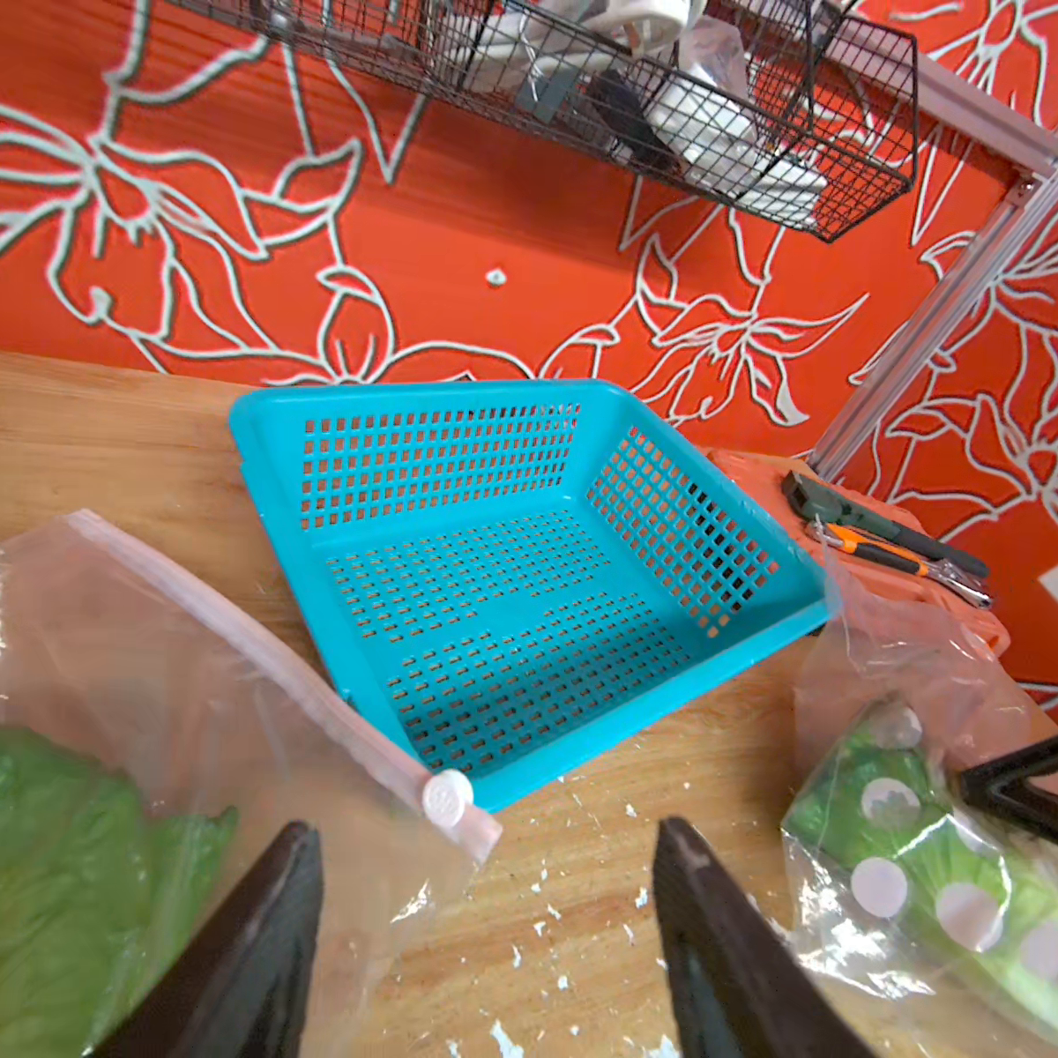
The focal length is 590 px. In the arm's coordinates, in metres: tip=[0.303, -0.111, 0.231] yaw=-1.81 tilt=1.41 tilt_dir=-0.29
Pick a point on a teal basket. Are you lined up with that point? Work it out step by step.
Teal basket: pixel (541, 578)
Where the gripper would land if lowered straight down: below the picture
Gap right in the picture ≈ 0.113 m
Gap up in the picture ≈ 0.306 m
Picture right, in the arm's axes = (cos(yaw), sin(yaw)) = (cos(-1.81), sin(-1.81)) = (-0.237, -0.972)
Picture up, in the arm's axes = (-sin(yaw), cos(yaw)) = (0.972, -0.237)
Move = gap right × picture right + gap up × picture up = 0.113 × (-0.237, -0.972) + 0.306 × (0.972, -0.237) = (0.271, -0.182) m
New position = tip + move = (0.303, -0.111) + (0.271, -0.182) = (0.574, -0.293) m
Distance to move = √(0.271² + (-0.182)²) = 0.326 m
Lined up (within 0.02 m)? 0.326 ≥ 0.02, so no
